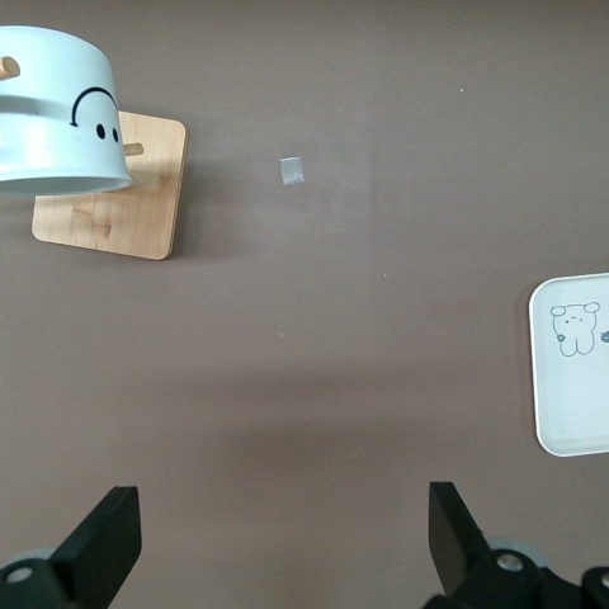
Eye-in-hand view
Q: Please estimate the fingertips' distance from the cup near <42, 126>. Round it.
A: 0.25m
